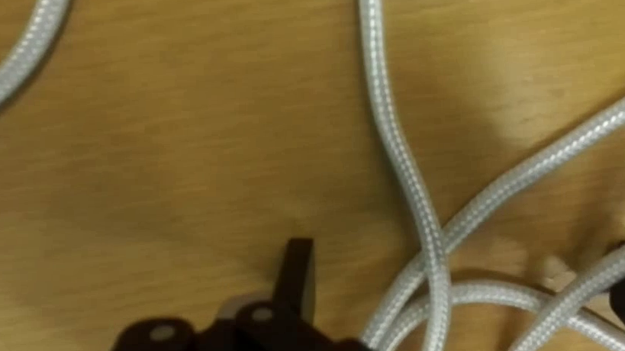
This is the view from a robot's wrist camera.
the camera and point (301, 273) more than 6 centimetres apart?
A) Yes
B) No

A

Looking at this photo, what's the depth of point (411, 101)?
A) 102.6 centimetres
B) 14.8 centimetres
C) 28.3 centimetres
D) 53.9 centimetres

B

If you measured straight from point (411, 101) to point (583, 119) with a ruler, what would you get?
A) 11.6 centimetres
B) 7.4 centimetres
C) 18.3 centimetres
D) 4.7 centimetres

D

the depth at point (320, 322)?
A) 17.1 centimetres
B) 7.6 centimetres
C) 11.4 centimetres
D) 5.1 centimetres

A

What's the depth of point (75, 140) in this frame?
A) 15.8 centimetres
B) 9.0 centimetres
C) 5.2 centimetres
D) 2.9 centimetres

A

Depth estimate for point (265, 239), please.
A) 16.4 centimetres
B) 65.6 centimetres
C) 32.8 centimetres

A

